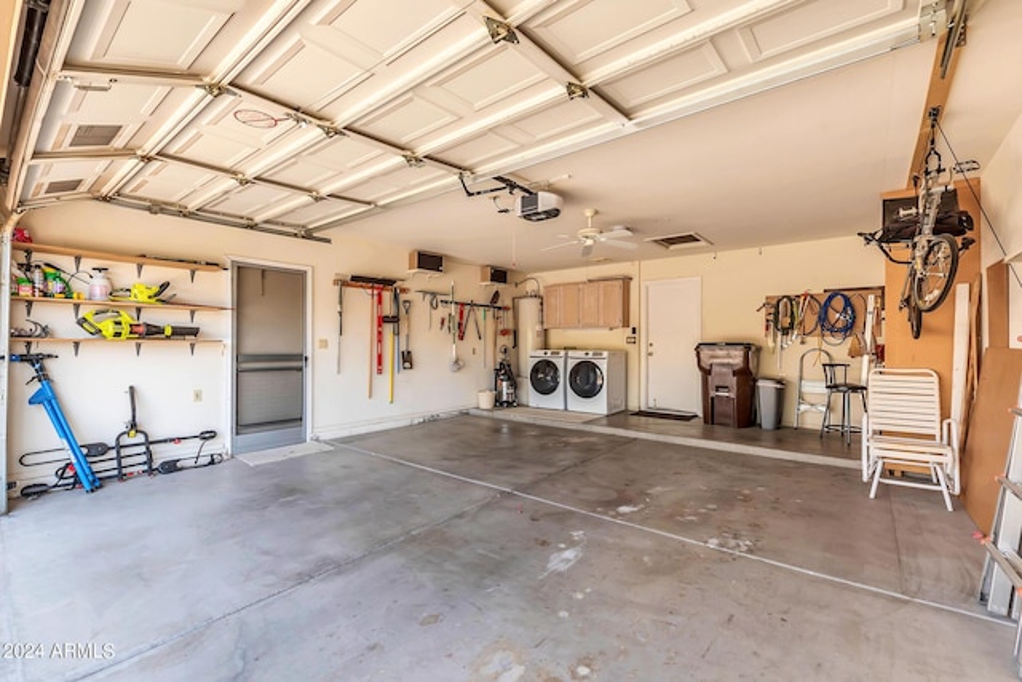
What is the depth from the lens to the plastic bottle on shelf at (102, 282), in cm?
397.5
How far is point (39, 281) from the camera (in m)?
3.688
